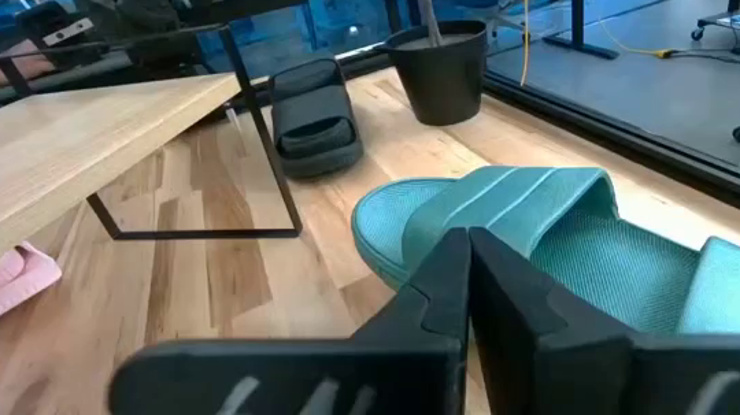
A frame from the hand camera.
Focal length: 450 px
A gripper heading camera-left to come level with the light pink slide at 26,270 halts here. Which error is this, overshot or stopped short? Stopped short
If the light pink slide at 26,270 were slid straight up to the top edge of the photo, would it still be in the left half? Yes
